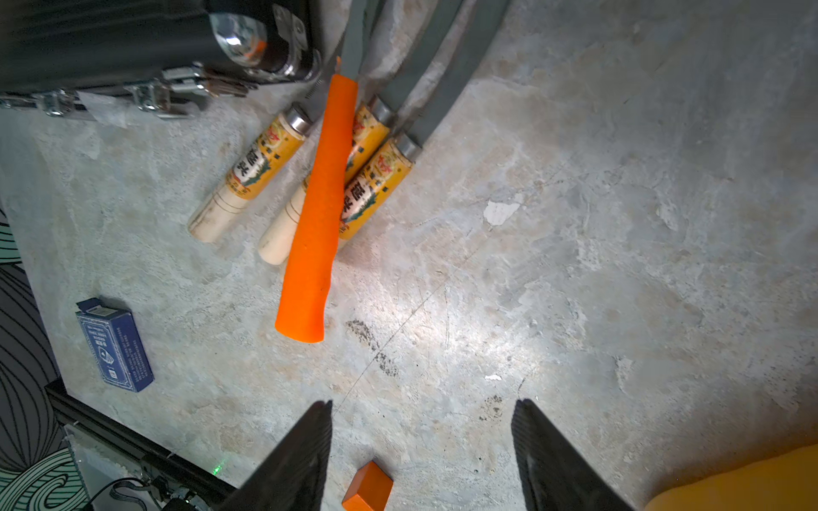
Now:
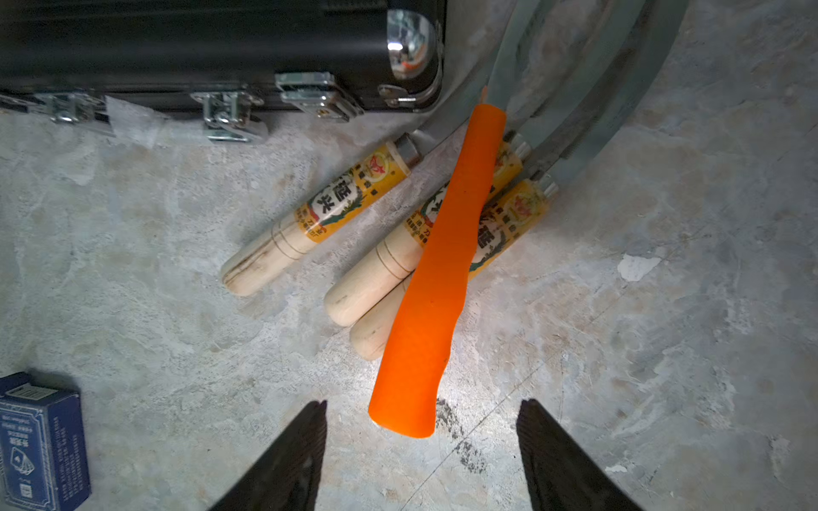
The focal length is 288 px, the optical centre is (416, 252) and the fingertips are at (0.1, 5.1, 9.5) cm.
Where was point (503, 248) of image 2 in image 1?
[378, 200]
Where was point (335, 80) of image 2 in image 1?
[203, 71]
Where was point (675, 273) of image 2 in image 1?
[533, 216]
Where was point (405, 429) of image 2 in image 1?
[298, 336]
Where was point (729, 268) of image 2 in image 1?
[579, 211]
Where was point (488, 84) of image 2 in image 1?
[341, 55]
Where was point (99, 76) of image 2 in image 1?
[65, 78]
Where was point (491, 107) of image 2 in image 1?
[343, 77]
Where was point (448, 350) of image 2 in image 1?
[328, 281]
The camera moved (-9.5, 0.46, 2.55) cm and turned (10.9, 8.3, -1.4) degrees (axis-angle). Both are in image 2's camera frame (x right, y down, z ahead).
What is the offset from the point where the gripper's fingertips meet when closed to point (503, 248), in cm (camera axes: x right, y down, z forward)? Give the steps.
Match in image 1: (378, 200)
Lens distortion: small
Corrected for the turn = (378, 200) rotated by (-10.9, -8.3, 1.4) degrees = (336, 253)
Shift in x = 336 - 503 = -167 px
Pixels from centre = 336 - 416 = -80 px
Depth = (focal length * move right - pixels from centre * move ahead) / shift = (288 * (-9.5) - (-80) * 2.55) / (-167) = (-2736 - (-204)) / (-167) = -2532 / (-167) = 15.2 cm
Right of the camera = (x - centre x) * depth / focal length = (503 - 416) * 15.2 / 288 = 4.6 cm
Down from the camera = (y - centre y) * depth / focal length = (248 - 252) * 15.2 / 288 = -0.2 cm
Offset = (right, down, depth) - fingertips = (4.6, -0.2, 15.2) - (0.1, 5.1, 9.5) = (4.5, -5.3, 5.7) cm
Between the fingers? no
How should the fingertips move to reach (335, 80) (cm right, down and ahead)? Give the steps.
Match in image 1: (203, 71)
Lens distortion: small
Corrected for the turn = (203, 71) rotated by (-10.9, -8.3, 1.4) degrees = (162, 118)
Shift in x = 162 - 335 = -173 px
Pixels from centre = 162 - 416 = -254 px
Depth = (focal length * move right - pixels from centre * move ahead) / shift = (288 * (-9.5) - (-254) * 2.55) / (-173) = (-2736 - (-647.7)) / (-173) = -2088.3 / (-173) = 12.1 cm
Right of the camera: about -3.4 cm
Down from the camera: about -6.8 cm
Offset = (right, down, depth) - fingertips = (-3.4, -6.8, 12.1) - (0.1, 5.1, 9.5) = (-3.5, -11.9, 2.6) cm
Between the fingers? no
